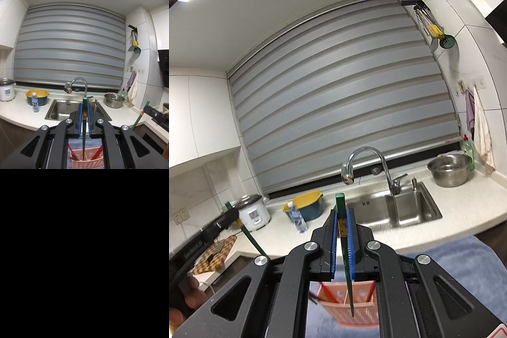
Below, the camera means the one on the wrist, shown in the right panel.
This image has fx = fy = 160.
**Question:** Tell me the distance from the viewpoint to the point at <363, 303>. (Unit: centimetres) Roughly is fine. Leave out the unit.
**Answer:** 23

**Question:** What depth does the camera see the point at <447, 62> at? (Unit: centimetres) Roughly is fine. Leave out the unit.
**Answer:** 63

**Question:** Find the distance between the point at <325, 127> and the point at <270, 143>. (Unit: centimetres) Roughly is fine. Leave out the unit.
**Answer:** 50

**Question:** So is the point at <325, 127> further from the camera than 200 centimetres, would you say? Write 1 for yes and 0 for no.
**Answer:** 0

